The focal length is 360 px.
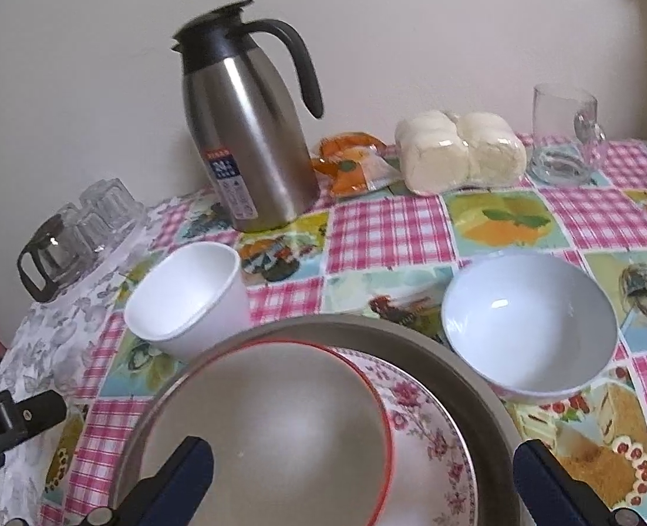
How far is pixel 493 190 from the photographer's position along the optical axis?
0.386m

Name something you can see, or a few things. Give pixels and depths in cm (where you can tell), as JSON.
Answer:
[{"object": "glass mug", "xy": [568, 126]}, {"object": "orange packet", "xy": [348, 164], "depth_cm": 42.3}, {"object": "floral plate", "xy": [430, 484], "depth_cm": 14.5}, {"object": "round pale bowl", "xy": [530, 320], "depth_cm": 22.3}, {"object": "steel thermos jug", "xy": [248, 131], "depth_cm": 37.1}, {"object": "white square bowl", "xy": [189, 296], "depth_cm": 34.7}]

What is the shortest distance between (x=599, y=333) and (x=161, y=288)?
14.33 inches

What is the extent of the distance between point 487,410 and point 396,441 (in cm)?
5.3

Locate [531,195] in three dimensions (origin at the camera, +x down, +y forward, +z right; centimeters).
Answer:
(-8.8, 36.2, 23.2)

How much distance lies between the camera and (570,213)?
0.321 m

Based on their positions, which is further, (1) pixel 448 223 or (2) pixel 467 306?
(1) pixel 448 223

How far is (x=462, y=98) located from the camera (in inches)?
19.67

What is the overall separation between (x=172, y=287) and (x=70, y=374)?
0.196 metres

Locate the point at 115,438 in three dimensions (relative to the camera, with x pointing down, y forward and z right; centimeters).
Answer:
(14.7, 26.2, -19.6)

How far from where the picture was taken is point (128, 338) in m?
0.362

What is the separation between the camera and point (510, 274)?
23.0cm

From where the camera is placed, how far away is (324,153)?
483 millimetres

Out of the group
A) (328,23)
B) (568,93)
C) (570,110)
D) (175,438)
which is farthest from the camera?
(328,23)

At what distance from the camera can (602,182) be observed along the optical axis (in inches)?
14.17

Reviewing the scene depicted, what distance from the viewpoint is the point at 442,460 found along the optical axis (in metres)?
0.146

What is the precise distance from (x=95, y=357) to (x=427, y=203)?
0.423 m

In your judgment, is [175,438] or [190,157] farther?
[190,157]
